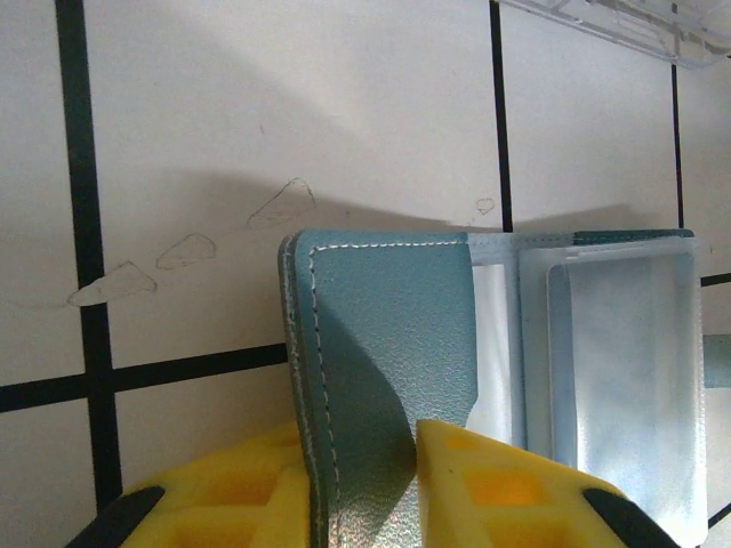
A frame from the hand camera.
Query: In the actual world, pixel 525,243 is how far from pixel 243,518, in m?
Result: Estimated: 0.096 m.
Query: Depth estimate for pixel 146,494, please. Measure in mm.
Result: Close to 63 mm.
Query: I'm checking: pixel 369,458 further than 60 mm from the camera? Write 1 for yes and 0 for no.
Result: 1
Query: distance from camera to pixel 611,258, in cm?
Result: Estimated at 12.0 cm.
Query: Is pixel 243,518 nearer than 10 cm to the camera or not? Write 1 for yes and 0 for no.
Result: 1
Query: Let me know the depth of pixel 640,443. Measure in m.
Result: Roughly 0.126 m from the viewpoint.
